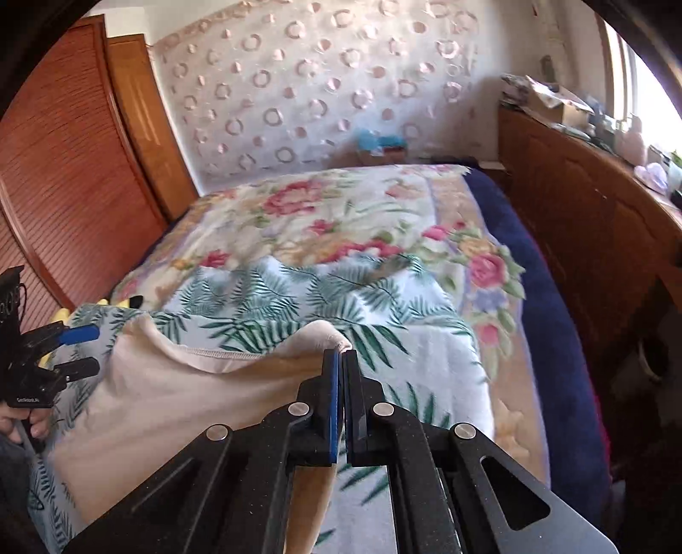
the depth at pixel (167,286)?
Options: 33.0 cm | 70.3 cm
70.3 cm
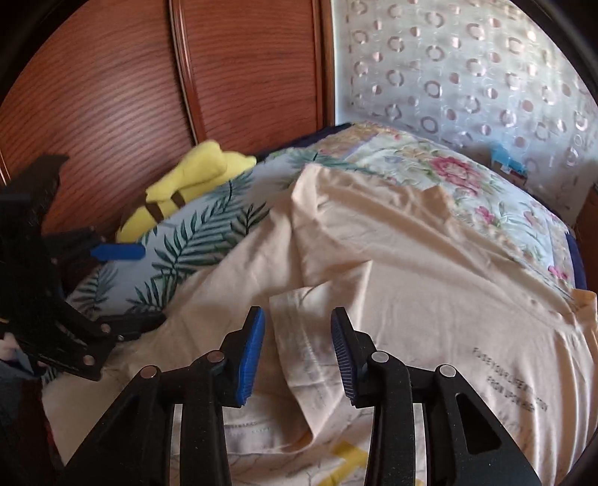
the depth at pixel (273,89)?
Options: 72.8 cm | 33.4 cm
72.8 cm
